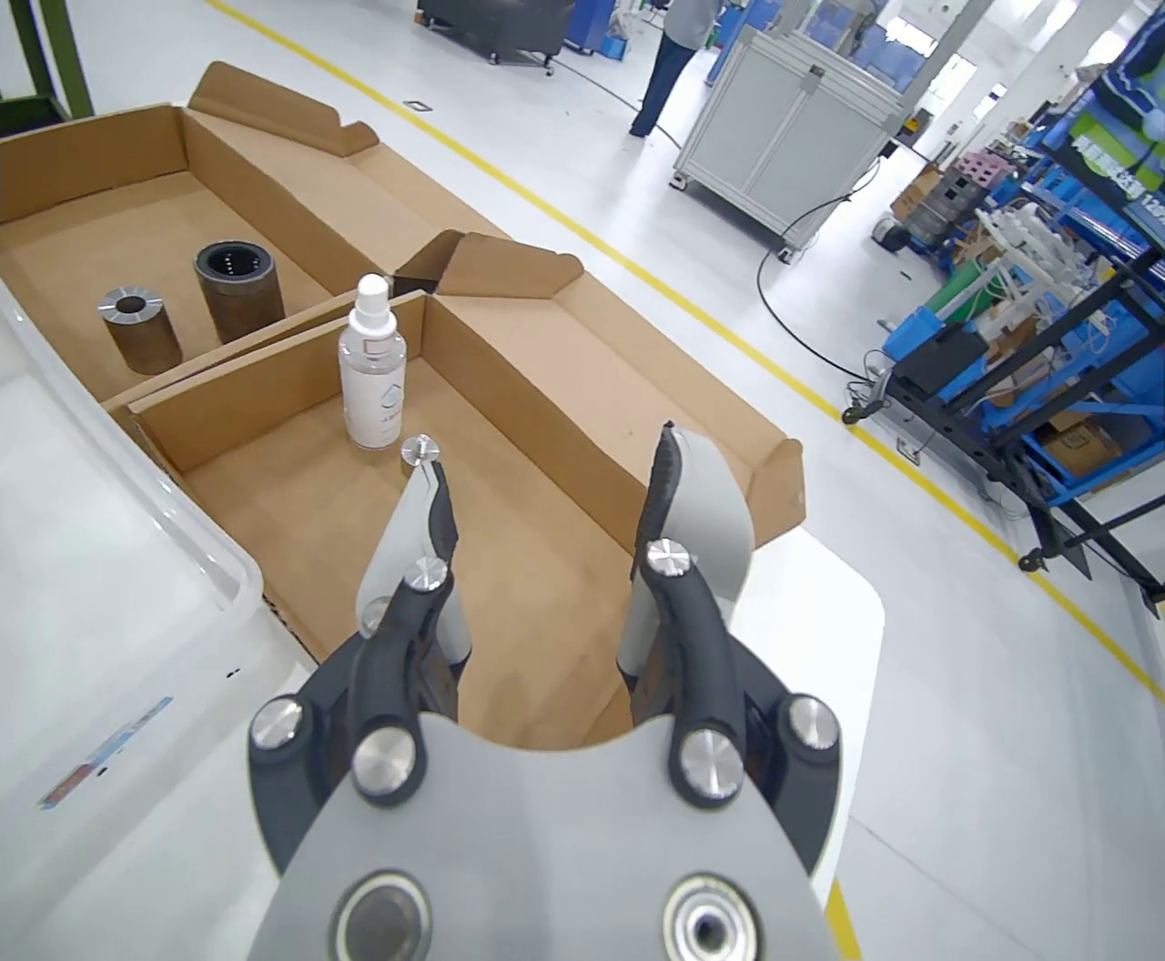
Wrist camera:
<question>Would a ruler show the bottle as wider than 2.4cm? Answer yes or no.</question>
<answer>Yes.</answer>
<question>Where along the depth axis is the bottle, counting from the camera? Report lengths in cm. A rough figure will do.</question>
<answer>28cm.</answer>
